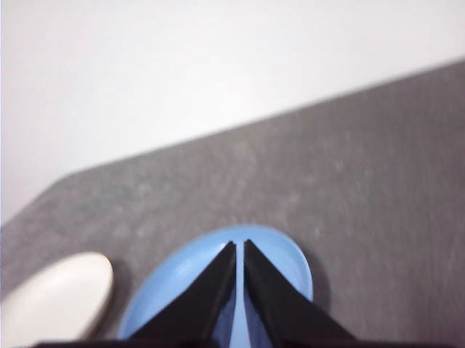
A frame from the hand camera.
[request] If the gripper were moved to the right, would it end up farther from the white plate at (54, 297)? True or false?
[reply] true
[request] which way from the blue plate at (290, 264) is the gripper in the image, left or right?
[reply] left
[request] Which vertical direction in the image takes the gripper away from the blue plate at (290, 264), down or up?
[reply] up
